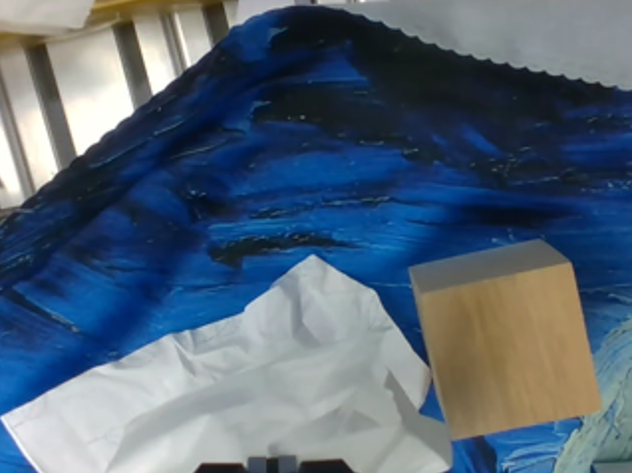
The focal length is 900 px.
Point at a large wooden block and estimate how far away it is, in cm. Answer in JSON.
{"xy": [495, 295], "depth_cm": 34.2}
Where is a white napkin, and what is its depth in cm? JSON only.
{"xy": [293, 380], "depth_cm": 39.8}
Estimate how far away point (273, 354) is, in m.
0.40
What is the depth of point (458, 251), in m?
0.40
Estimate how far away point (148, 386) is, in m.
0.40
